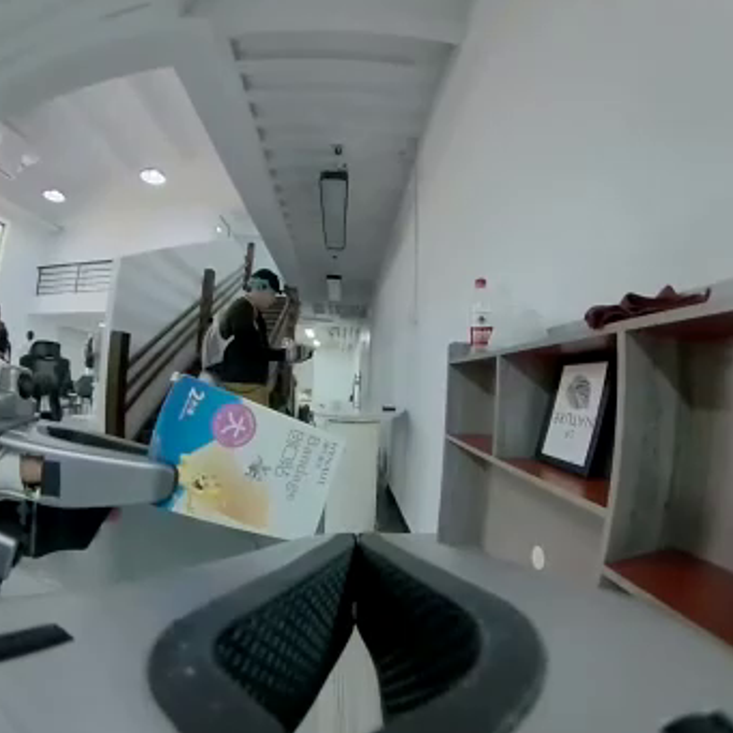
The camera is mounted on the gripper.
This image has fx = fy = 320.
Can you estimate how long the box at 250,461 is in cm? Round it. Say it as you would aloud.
Twelve centimetres.
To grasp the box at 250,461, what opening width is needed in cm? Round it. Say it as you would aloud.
Eight centimetres.
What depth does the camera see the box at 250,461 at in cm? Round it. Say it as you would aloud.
Twenty-one centimetres.
